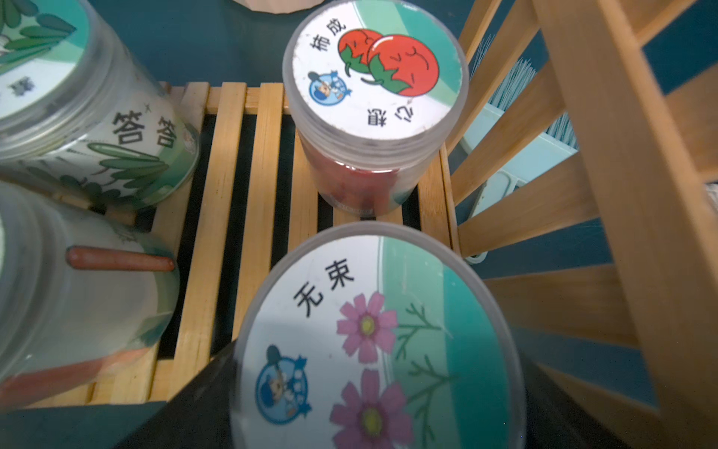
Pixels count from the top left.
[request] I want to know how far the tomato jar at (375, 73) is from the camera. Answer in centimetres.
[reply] 11.1
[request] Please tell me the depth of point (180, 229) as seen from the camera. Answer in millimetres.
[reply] 176
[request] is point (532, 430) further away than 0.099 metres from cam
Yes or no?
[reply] No
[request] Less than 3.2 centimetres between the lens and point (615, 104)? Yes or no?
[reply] No
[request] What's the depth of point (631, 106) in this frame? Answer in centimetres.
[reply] 6.6
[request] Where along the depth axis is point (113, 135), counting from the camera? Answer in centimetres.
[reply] 12.9
